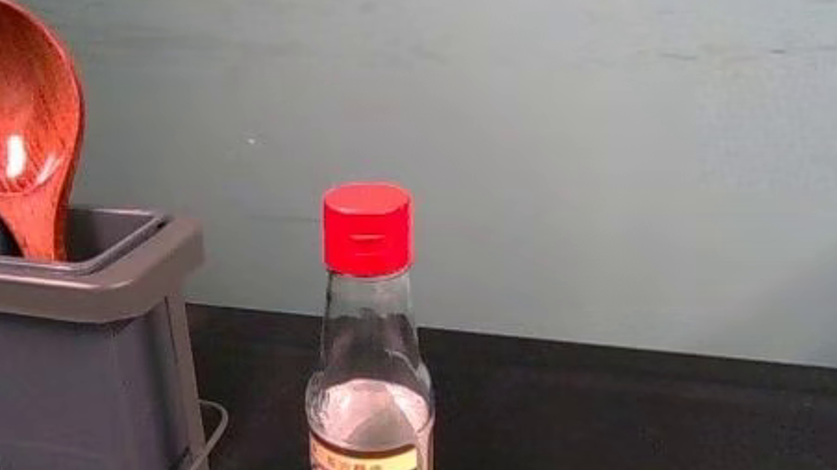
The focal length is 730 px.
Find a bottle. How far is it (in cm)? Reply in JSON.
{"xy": [371, 406], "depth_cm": 25.1}
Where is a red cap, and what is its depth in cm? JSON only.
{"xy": [367, 213], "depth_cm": 23.9}
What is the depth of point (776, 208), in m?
0.697
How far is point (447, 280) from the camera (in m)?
0.818
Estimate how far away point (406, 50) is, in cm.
72.1
